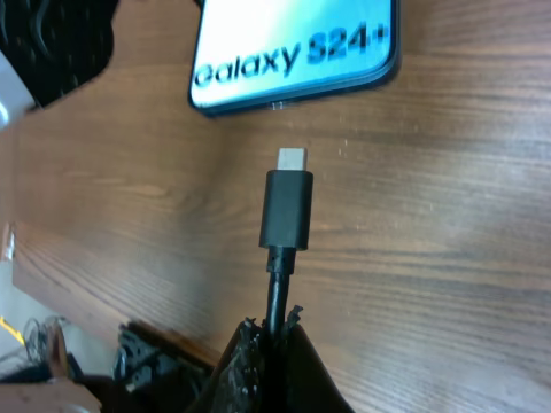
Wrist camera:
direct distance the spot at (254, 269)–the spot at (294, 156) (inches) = 13.2
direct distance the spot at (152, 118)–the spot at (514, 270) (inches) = 17.8
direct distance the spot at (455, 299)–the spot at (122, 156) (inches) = 18.6
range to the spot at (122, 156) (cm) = 55.1
